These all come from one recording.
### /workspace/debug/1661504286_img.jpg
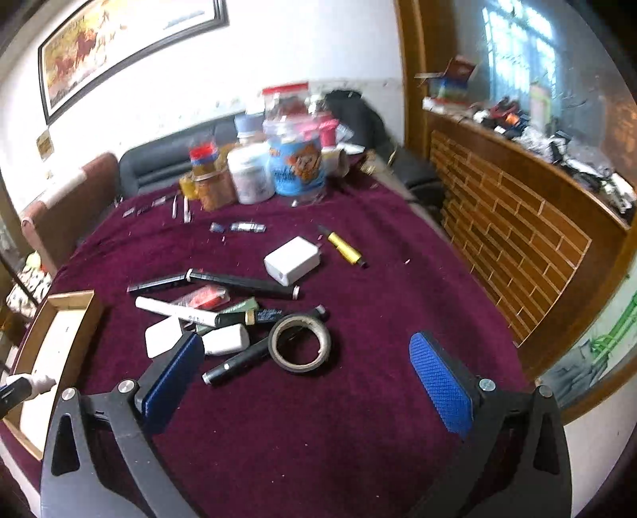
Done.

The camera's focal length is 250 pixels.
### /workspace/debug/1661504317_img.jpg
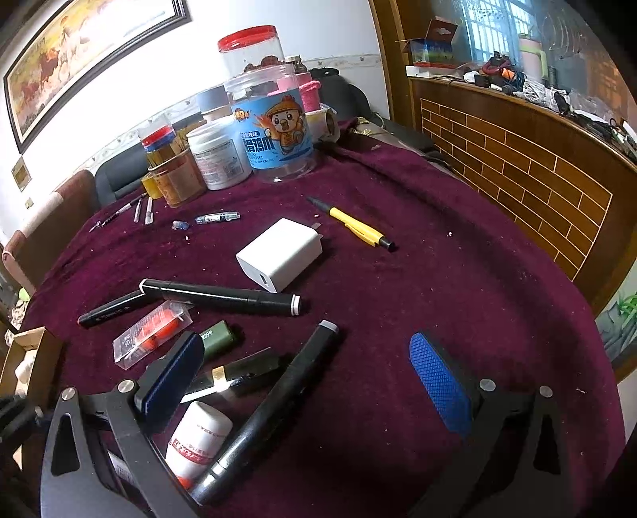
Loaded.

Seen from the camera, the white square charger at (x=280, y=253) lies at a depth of 18.4 cm.
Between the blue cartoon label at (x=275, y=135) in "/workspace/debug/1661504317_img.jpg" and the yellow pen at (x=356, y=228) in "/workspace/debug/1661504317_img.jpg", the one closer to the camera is the yellow pen.
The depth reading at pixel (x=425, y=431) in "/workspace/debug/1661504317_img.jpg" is 9.6 cm.
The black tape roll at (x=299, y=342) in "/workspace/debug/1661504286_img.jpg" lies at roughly 24.3 cm from the camera.
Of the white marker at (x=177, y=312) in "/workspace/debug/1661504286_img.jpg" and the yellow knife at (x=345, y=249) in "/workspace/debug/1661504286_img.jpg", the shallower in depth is the white marker.
